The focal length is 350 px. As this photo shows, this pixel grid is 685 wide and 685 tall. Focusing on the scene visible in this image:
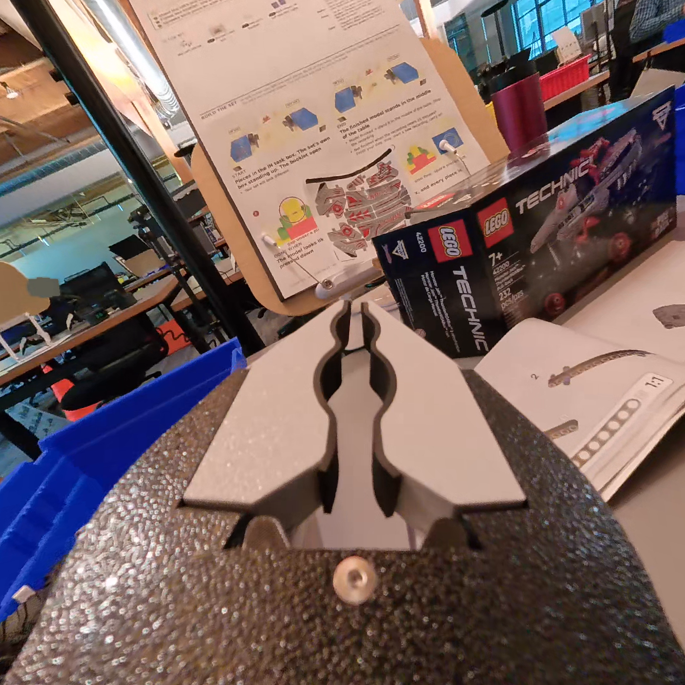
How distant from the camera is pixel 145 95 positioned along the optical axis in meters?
4.809

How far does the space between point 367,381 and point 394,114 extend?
12.19 inches

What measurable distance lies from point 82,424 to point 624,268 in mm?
566

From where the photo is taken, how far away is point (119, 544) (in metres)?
0.060

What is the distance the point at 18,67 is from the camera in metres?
3.901

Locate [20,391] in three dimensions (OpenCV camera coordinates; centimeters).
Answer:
(-140.9, 21.6, 161.0)

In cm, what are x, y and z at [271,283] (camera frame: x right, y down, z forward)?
(-7.6, -6.5, 38.8)

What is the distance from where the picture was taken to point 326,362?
0.326 ft

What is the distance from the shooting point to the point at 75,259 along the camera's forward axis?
16.985 feet

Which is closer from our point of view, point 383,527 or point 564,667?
point 564,667

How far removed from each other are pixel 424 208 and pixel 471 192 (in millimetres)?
43

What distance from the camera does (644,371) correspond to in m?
0.203

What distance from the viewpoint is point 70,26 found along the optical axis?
3069 mm

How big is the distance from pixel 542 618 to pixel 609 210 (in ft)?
1.267

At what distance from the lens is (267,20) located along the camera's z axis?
0.418m

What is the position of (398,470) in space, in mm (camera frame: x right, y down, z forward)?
(12, 26, 70)

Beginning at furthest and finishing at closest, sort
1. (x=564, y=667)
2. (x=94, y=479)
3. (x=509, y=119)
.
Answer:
(x=509, y=119)
(x=94, y=479)
(x=564, y=667)

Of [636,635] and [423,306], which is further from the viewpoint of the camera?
[423,306]

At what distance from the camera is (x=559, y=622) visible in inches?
1.76

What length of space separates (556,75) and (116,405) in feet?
7.524

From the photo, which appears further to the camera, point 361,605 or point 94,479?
point 94,479

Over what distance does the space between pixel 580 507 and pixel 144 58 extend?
5.242m

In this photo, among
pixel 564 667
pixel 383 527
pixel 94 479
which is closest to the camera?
pixel 564 667
